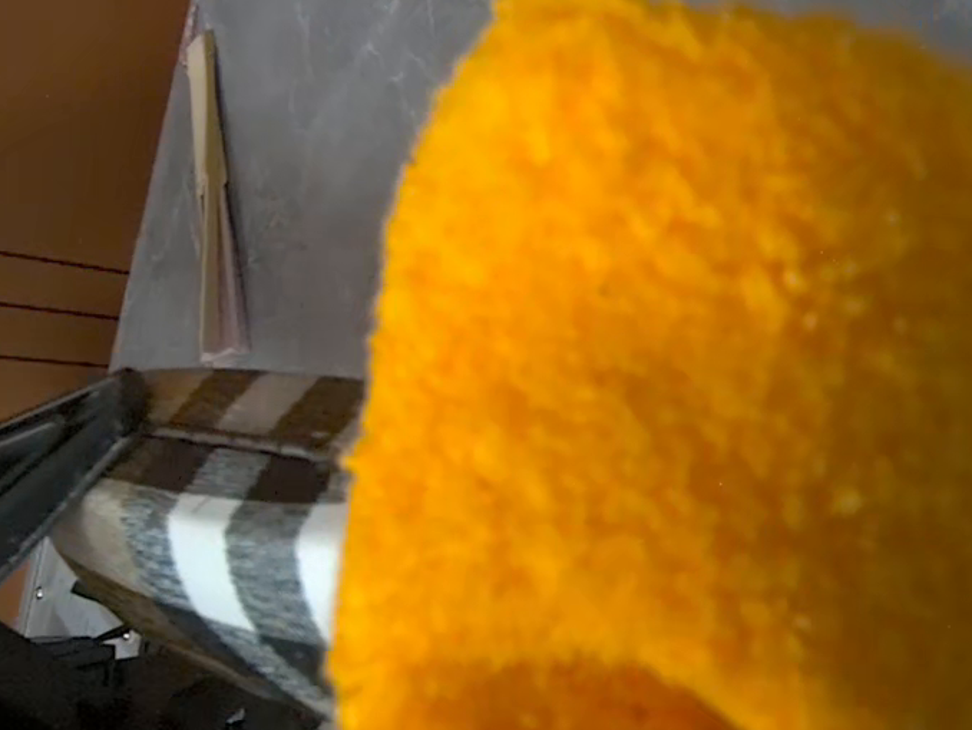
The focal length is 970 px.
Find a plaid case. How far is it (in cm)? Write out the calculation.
Location: (205, 538)
Edges: (188, 654), (216, 370)
Apparent span = √((216 - 188)² + (654 - 370)²) = 285 px
Physical span ≈ 4.6 cm
Depth = focal length × physical span / apparent span = 970 × 4.6 / 285 = 15.7 cm
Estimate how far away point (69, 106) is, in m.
0.664
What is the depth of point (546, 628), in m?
0.067
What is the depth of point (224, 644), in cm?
15.2
